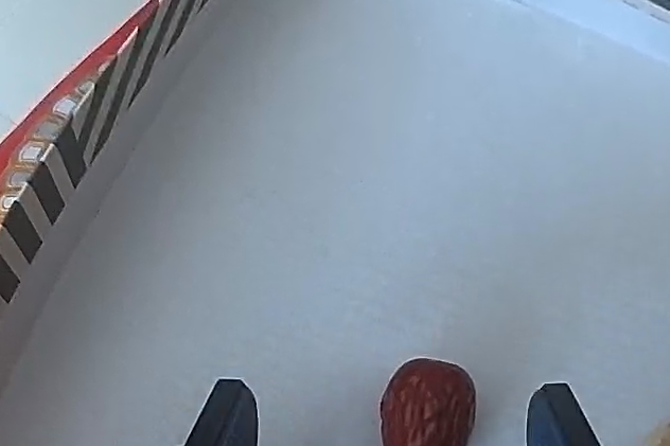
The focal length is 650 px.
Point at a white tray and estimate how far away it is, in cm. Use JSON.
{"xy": [398, 146], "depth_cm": 19.2}
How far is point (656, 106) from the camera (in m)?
0.224
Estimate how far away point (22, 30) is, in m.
1.167
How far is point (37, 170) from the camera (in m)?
0.128
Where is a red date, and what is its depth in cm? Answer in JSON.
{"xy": [426, 417], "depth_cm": 14.1}
